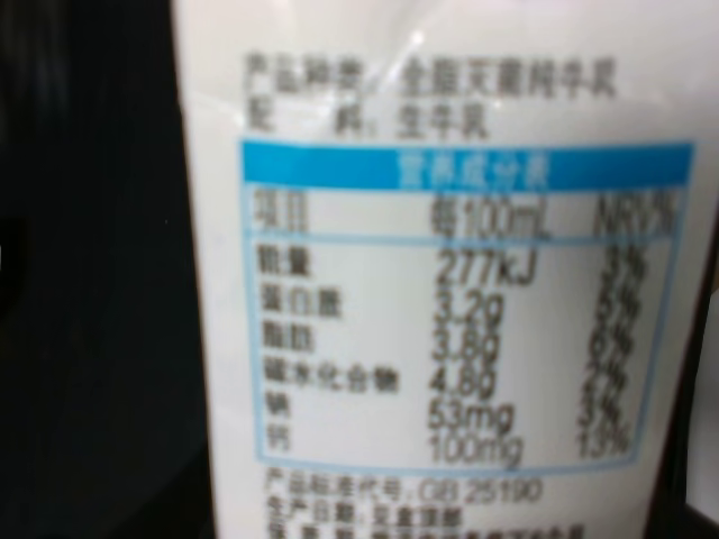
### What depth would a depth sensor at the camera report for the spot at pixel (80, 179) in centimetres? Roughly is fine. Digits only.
36

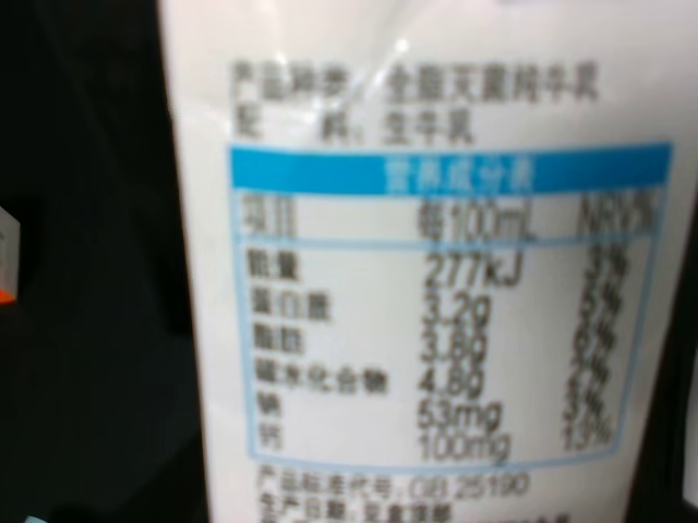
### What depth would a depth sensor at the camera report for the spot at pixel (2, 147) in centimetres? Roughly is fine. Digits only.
40

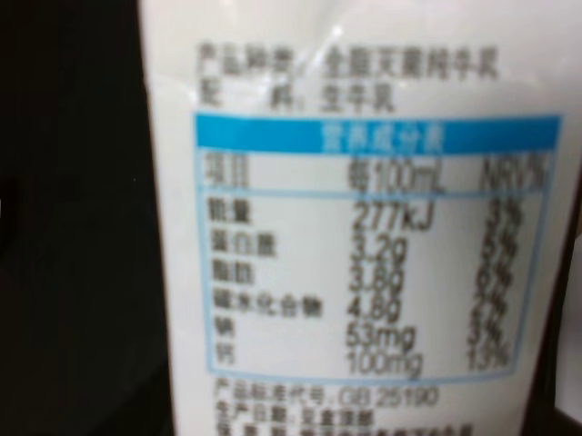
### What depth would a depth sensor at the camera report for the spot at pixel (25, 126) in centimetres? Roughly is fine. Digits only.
36

